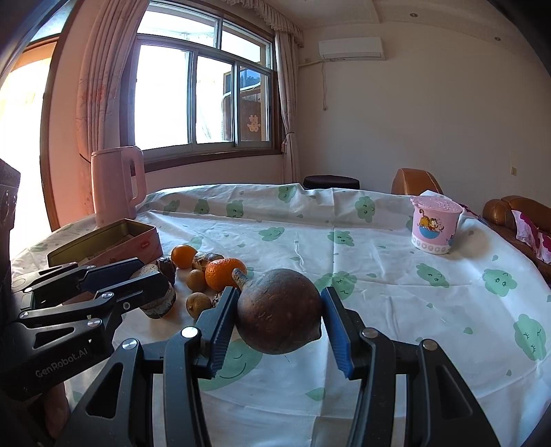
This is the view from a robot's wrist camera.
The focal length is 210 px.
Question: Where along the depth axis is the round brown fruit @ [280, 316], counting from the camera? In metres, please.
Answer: roughly 0.093 metres

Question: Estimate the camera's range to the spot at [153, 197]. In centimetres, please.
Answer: roughly 54.2 centimetres

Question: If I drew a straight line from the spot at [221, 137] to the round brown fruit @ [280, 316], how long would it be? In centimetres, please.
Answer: roughly 197.4 centimetres

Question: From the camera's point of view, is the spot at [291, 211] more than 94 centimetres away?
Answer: no

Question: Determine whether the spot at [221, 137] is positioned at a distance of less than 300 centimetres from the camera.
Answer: yes

